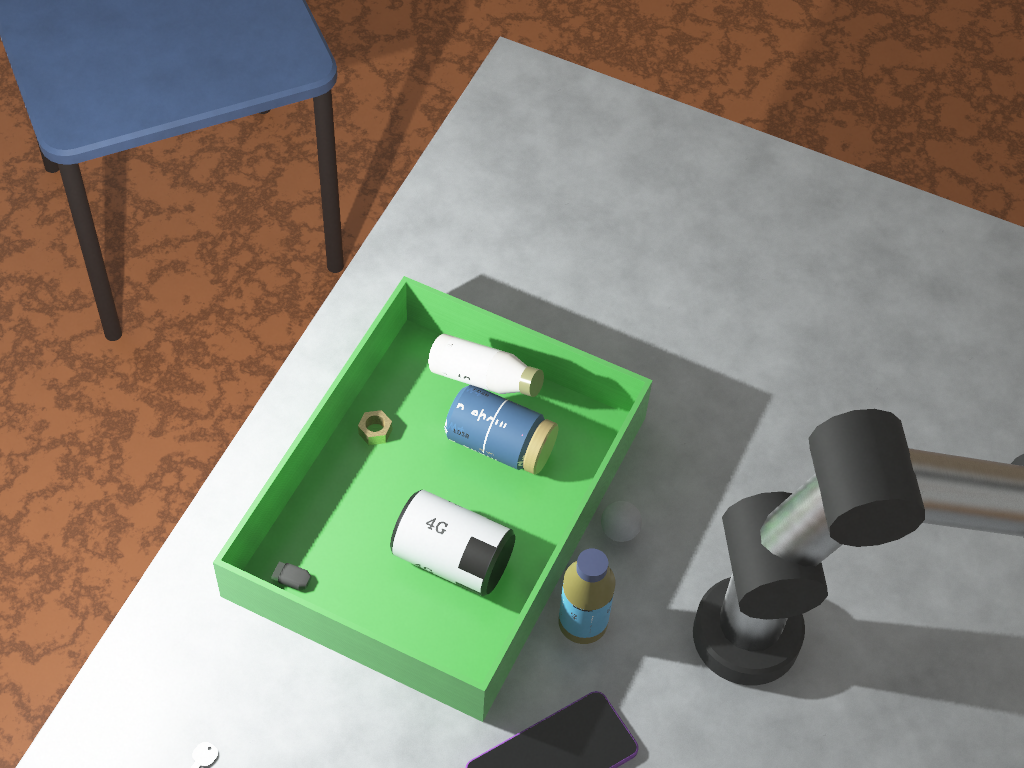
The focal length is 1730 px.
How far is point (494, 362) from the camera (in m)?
1.821
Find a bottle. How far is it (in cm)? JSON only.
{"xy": [483, 366], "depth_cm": 182.4}
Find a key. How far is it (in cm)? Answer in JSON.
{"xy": [204, 755], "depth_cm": 167.3}
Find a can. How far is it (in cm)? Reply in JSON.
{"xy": [452, 542], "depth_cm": 173.3}
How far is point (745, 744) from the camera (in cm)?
170.4
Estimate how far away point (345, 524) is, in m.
1.819
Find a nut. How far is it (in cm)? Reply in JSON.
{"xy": [371, 420], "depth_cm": 188.2}
